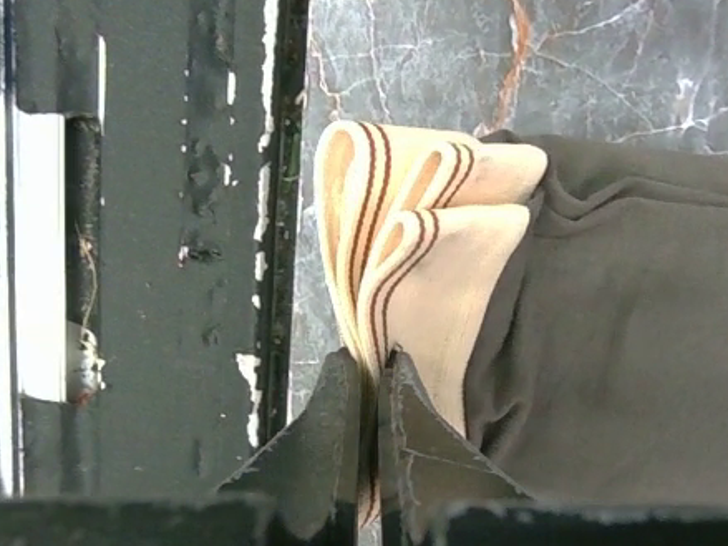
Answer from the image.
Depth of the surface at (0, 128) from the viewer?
Relative to the camera, the surface at (0, 128) sits at a depth of 166 mm.
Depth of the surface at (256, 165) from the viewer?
Relative to the camera, the surface at (256, 165) sits at a depth of 169 mm.
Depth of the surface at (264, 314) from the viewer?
Relative to the camera, the surface at (264, 314) sits at a depth of 175 mm.
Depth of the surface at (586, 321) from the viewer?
Relative to the camera, the surface at (586, 321) sits at a depth of 168 mm.
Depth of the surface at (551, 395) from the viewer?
Relative to the camera, the surface at (551, 395) sits at a depth of 170 mm.
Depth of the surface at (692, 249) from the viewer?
Relative to the camera, the surface at (692, 249) sits at a depth of 164 mm.
